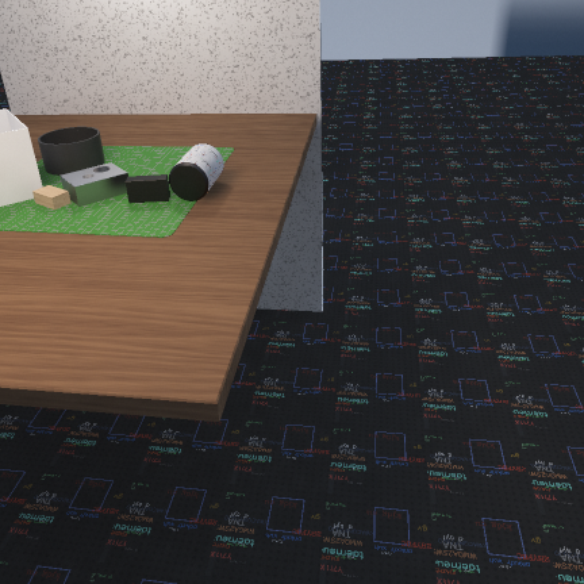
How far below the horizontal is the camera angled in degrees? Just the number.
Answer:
32
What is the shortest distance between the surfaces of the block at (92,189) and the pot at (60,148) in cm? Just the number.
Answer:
8.7
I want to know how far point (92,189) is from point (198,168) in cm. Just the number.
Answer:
20.4
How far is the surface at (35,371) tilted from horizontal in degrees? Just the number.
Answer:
0
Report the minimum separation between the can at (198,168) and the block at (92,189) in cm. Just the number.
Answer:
9.2
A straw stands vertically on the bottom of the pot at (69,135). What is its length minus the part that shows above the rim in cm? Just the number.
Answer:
5.9
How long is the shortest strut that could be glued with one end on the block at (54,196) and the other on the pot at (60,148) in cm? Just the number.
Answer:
11.1
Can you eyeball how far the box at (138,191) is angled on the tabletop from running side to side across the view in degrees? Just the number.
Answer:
3
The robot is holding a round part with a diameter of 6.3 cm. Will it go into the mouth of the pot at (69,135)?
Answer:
yes
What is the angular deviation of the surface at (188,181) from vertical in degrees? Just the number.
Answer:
0
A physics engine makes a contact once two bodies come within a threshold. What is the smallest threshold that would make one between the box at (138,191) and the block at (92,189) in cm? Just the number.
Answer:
2.8
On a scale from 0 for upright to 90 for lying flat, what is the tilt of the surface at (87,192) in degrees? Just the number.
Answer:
1
